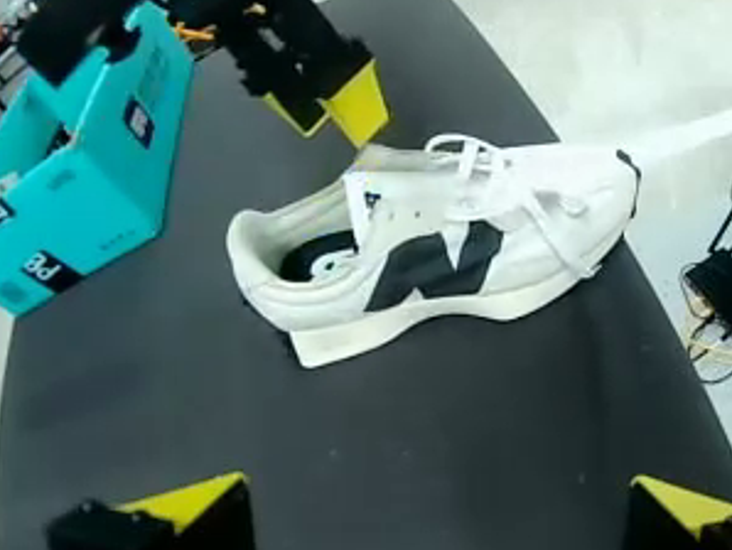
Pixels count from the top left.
Operator: Grasp planning: width of the shoe? I need it in inches.
Robot: about 4.6 inches
Operator: Distance of the shoe from the lens? I need it in inches.
Robot: about 12.7 inches
